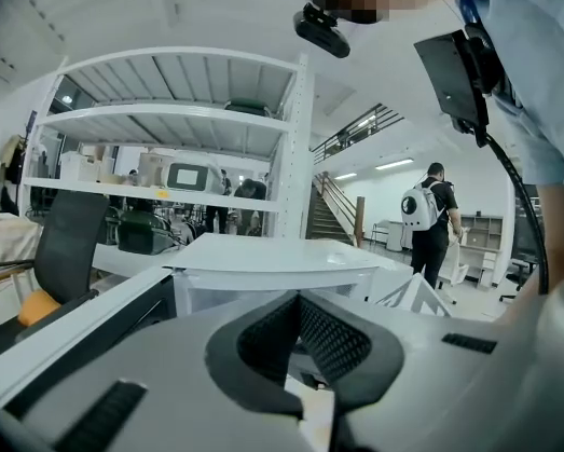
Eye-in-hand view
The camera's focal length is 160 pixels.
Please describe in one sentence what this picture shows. A wide-angle view past a gripper with dark textured jaws shows a bright indoor workspace with white metal shelving, a black-backed chair, a staircase and several people.
Looking at this photo, what's the depth of the white table at 265,255? Tell me briefly. Looks like 30.9 centimeters.
Seen from the camera, which is farther off, the spot at 289,234 or the spot at 285,220? Tell me briefly. The spot at 289,234 is further away.
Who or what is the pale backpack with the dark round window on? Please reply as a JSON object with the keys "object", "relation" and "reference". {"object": "pale backpack with a dark round window", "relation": "on", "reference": "back of a person in dark clothing"}
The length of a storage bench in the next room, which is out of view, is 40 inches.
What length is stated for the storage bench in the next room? The stated length of the storage bench is 40 inches.
I'd like the distance from the camera to the spot at 340,263. Tell me briefly. Looks like 28.3 centimeters.
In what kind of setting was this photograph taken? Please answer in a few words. A bright indoor workspace
